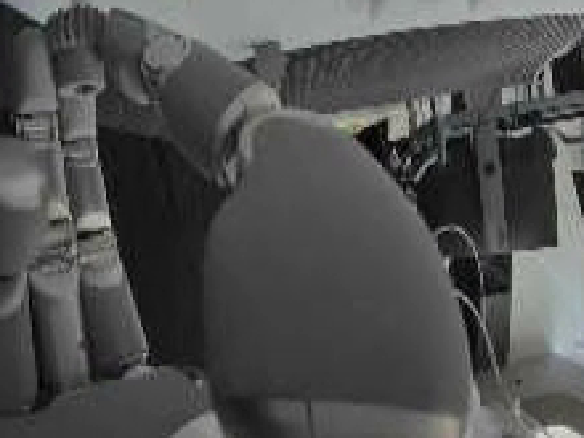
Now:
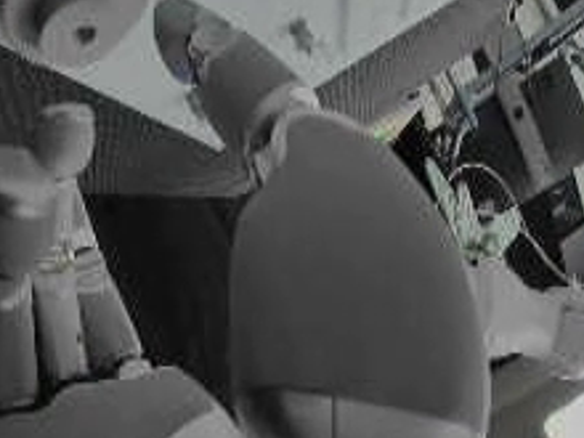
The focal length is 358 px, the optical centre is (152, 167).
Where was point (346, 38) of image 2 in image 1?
out of view
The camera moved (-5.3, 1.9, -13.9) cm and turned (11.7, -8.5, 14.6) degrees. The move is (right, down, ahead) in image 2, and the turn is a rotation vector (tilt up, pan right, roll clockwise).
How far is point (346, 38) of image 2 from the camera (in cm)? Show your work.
In image 1: out of view, so can't triangulate
Depth ≈ 27.0 cm
